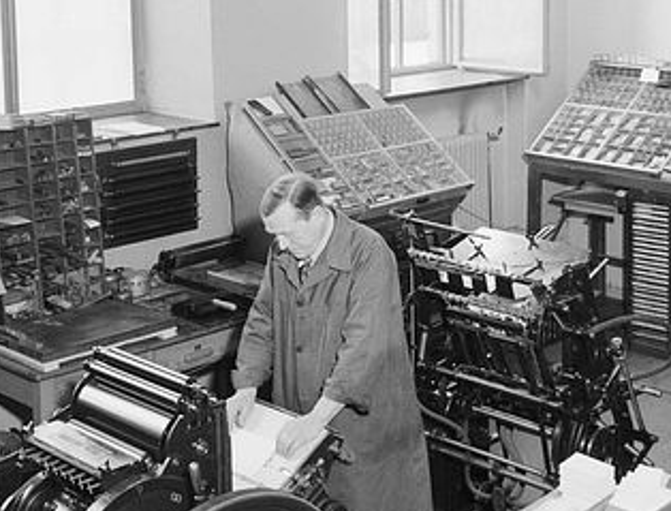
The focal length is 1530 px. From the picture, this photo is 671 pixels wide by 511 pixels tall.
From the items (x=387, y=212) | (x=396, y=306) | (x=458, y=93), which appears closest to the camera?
(x=396, y=306)

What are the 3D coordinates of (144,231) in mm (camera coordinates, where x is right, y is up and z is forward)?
(-772, 95, 6283)

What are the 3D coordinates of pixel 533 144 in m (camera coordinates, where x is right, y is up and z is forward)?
(1.02, 0.57, 7.83)

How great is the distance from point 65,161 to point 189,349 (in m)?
0.90

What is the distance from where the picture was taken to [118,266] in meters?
6.24

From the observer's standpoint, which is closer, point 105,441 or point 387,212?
point 105,441

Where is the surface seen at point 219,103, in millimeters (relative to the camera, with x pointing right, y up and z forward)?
(-488, 640, 6514)

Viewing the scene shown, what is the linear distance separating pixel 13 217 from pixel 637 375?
3.06 meters

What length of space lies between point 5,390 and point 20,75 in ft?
5.45

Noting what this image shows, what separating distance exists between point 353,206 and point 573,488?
2680 millimetres

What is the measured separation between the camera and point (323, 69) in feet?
22.7

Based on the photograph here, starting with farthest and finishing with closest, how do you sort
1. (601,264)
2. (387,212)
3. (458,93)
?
(458,93) > (387,212) > (601,264)

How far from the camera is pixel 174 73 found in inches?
262

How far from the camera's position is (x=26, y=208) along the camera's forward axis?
5650 mm

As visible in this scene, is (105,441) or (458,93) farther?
(458,93)

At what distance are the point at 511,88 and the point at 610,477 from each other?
468 cm

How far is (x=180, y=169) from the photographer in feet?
20.8

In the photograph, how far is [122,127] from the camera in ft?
21.4

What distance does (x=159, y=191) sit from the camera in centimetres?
627

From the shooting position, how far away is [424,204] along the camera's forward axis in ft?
21.6

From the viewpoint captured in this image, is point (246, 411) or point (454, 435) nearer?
point (246, 411)

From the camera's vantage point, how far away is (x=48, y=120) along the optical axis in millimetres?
5716

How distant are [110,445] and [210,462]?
324 millimetres
